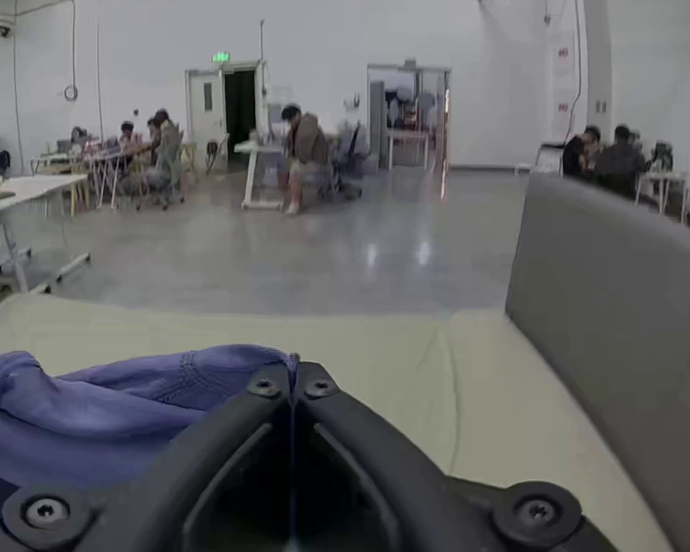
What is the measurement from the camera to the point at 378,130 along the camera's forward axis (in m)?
6.39

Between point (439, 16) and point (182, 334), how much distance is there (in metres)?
7.17

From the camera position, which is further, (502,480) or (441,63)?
(441,63)

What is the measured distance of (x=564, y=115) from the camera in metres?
5.96

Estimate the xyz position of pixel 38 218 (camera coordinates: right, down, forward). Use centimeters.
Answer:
(-394.5, -57.9, 338.6)

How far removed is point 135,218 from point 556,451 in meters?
4.26

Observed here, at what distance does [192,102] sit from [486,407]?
6.81 m

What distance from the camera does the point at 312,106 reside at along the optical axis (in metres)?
6.02

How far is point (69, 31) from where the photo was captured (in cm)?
442.2

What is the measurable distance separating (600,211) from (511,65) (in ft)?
23.86

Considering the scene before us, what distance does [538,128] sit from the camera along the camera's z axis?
21.787 feet

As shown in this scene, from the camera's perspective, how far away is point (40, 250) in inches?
100.62

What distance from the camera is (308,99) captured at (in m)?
5.95

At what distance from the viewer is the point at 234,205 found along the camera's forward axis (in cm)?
422.8

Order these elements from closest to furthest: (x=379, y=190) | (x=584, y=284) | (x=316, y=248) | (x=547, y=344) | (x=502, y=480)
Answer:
(x=502, y=480)
(x=584, y=284)
(x=547, y=344)
(x=316, y=248)
(x=379, y=190)

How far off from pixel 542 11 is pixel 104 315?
885.1cm

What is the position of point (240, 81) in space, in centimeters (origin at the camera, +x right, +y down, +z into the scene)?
(-189.1, -361.0, 572.1)

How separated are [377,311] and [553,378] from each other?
1342mm

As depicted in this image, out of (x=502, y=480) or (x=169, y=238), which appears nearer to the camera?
(x=502, y=480)

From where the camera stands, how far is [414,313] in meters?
2.15

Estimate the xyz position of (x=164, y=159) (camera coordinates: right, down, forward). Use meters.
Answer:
(-2.184, -1.377, 3.755)

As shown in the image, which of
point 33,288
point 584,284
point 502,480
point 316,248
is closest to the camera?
point 502,480

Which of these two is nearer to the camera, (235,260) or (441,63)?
(235,260)
